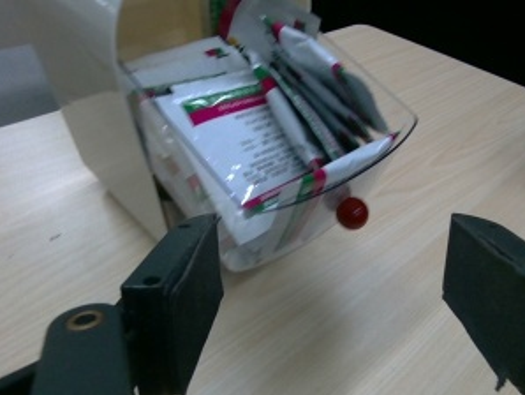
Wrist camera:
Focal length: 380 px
Operator: open gripper how much for the red knob at pixel (351, 208)?
Robot: 17 mm.
